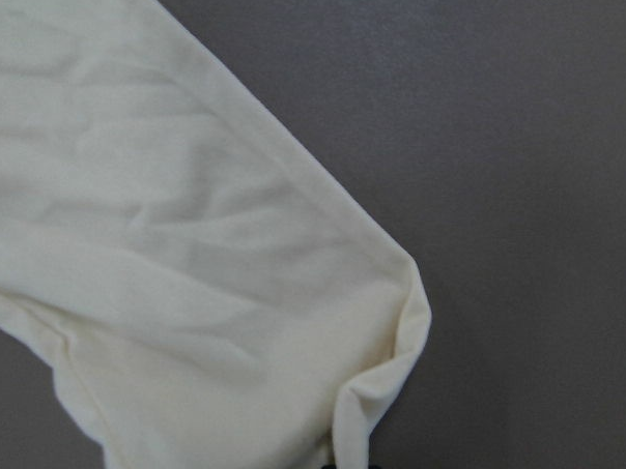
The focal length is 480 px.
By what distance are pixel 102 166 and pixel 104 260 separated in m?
0.032

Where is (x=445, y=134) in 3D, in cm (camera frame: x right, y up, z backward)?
(4.3, 3.3, -15.8)

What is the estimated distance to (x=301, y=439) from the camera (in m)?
0.149

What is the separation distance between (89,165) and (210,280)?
0.058 m

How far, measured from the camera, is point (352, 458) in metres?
0.145

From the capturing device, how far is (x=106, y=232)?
0.535ft

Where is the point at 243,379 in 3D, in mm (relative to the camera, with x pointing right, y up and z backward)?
(-23, -47, -154)

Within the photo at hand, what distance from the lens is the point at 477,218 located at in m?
0.157

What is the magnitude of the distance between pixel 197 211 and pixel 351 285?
0.188ft

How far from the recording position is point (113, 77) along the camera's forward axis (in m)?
0.165

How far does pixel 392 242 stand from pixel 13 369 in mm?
138

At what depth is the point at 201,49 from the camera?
6.41 inches

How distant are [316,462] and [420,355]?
0.047 metres

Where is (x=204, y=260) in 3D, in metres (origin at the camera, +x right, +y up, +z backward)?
(-0.036, -0.009, -0.160)

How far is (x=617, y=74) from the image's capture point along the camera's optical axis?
0.154m

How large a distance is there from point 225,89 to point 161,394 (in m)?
0.104

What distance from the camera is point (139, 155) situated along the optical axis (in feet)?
0.537

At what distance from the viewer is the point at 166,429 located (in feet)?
0.501
